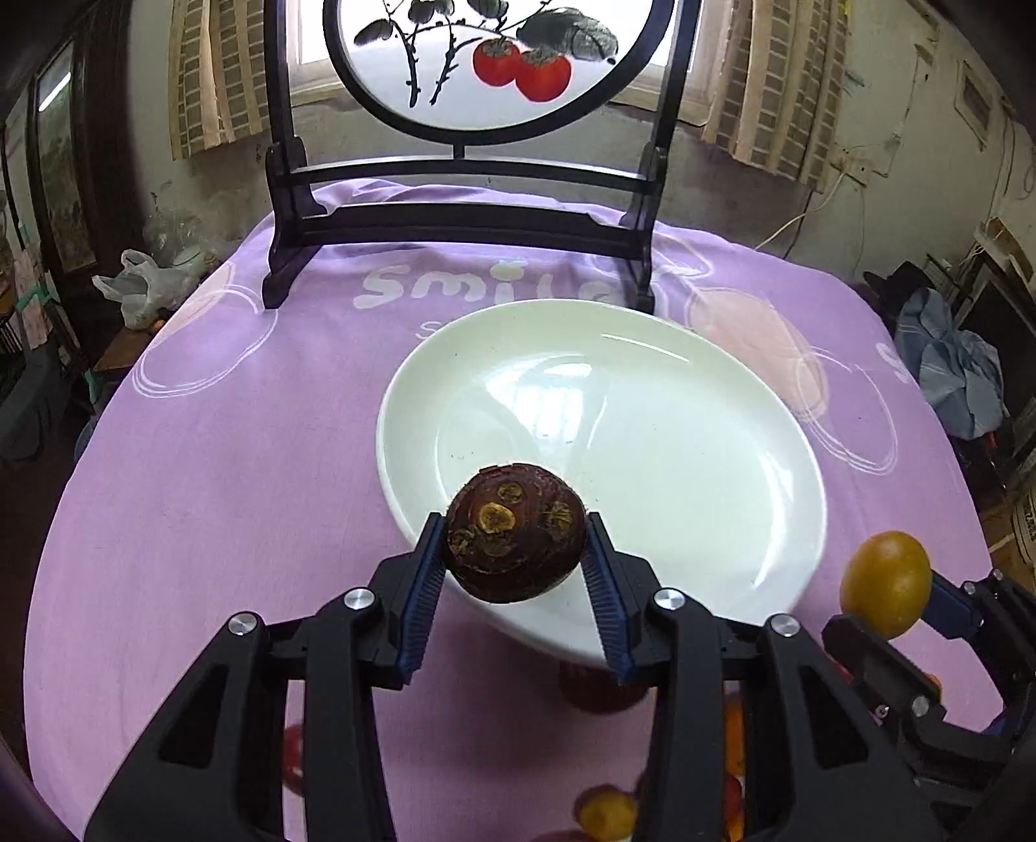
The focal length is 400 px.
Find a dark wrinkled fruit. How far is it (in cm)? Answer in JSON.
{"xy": [516, 524], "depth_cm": 10.6}
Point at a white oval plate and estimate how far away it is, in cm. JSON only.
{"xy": [696, 466], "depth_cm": 23.3}
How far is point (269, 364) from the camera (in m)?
0.257
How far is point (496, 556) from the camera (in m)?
0.103
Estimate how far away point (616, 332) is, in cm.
28.1
